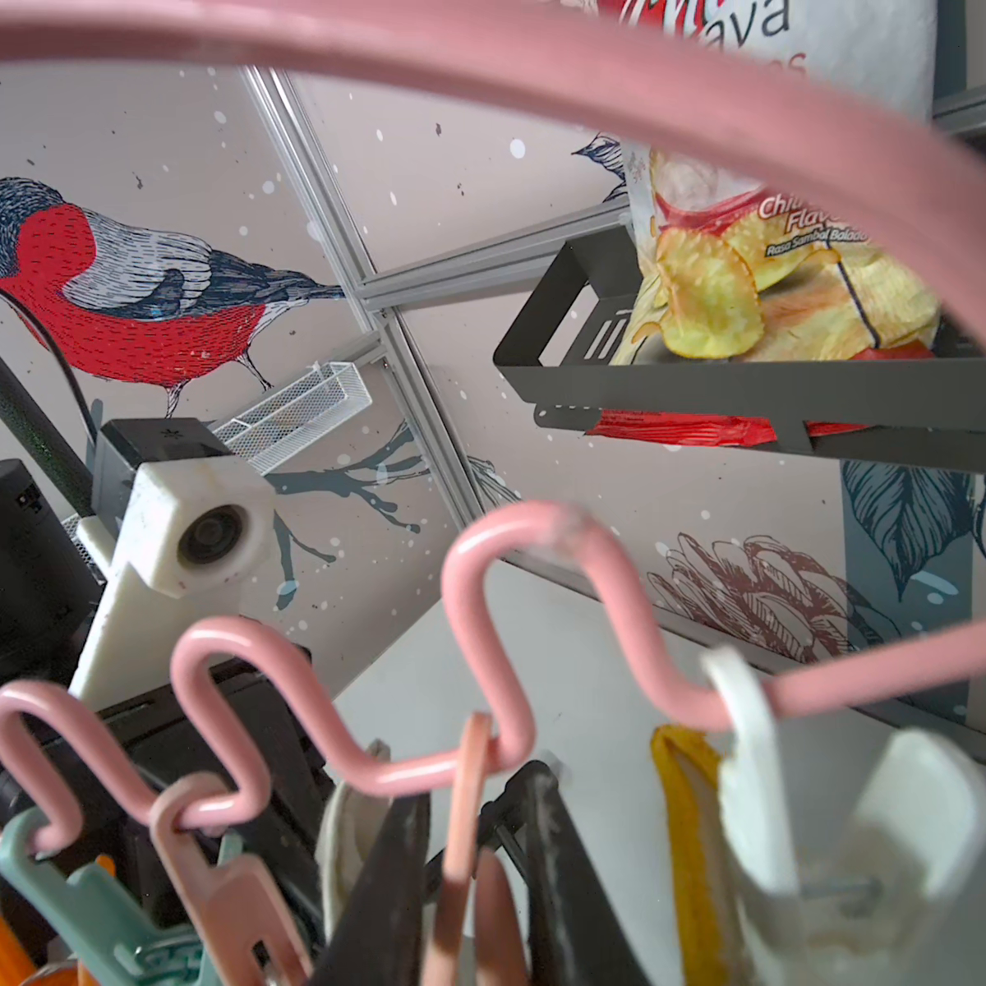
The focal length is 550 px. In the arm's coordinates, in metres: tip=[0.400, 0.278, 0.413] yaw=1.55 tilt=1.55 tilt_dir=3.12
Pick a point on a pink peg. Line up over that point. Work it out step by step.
Pink peg: at (459, 844)
Where the gripper would land: (474, 803)
Error right in the image ≈ 0.001 m
Error up in the image ≈ -0.014 m
Image right, in the arm's axes = (cos(yaw), sin(yaw)) = (cos(1.55), sin(1.55)) = (0.021, 1.000)
Image up, in the arm's axes = (-sin(yaw), cos(yaw)) = (-1.000, 0.021)
Move = error right * image right + error up * image up = 0.001 * (0.021, 1.000) + (-0.014) * (-1.000, 0.021) = (0.014, 0.001) m
Target = tip + move = (0.400, 0.278) + (0.014, 0.001) = (0.414, 0.279) m
Distance to move = sqrt(0.014^2 + 0.001^2) = 0.014 m
Already lined up (within 0.02 m)? 0.014 < 0.02, so yes
